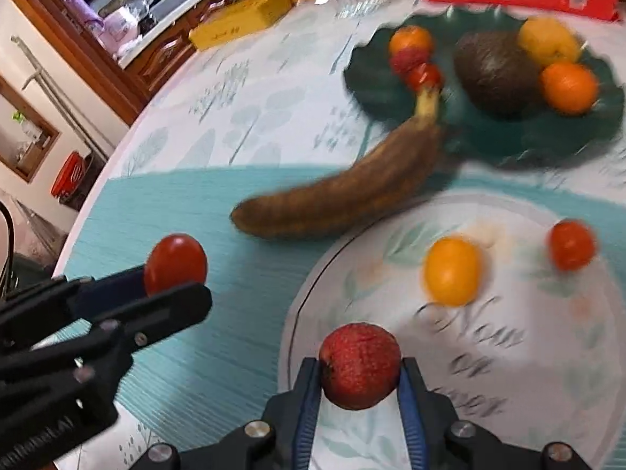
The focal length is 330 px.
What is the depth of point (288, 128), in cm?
26.6
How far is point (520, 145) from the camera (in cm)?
17.8
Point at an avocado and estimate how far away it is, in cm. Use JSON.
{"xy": [495, 66], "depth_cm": 16.3}
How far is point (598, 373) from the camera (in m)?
0.13
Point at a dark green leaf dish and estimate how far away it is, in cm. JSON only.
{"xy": [587, 127], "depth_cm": 17.1}
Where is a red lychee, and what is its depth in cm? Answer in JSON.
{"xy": [360, 366], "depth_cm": 10.6}
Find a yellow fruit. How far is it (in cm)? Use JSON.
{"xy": [450, 270], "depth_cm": 15.0}
